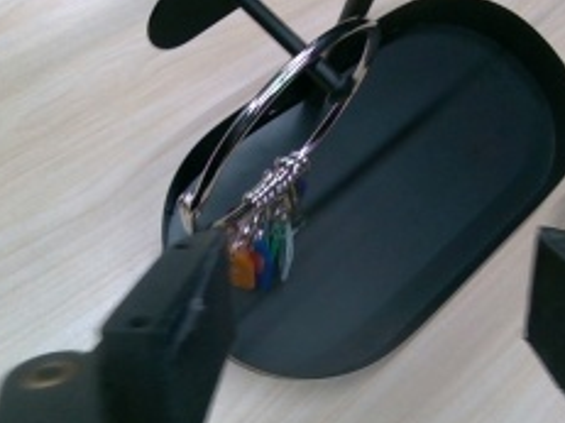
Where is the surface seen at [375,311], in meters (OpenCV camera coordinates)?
(0.054, 0.058, 0.301)

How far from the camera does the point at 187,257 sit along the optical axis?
0.09 meters

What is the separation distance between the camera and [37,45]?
0.33m

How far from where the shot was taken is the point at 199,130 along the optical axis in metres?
0.33

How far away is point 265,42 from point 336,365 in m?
0.21

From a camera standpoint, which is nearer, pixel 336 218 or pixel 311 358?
pixel 311 358

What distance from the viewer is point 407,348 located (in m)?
0.30

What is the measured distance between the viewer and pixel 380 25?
0.36 meters

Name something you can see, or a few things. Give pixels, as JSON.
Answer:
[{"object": "key ring", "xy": [282, 123]}]

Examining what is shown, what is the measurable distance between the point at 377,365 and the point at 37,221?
199mm

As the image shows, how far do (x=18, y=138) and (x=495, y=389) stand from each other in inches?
11.98

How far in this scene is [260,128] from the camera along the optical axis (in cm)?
32.8

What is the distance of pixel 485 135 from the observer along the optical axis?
1.153 feet

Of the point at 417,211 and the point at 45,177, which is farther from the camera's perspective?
the point at 417,211

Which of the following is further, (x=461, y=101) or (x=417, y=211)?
(x=461, y=101)

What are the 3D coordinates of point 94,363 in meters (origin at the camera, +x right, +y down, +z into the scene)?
(-0.024, 0.020, 0.071)

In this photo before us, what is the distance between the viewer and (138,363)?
0.230 ft

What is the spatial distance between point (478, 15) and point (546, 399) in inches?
10.28
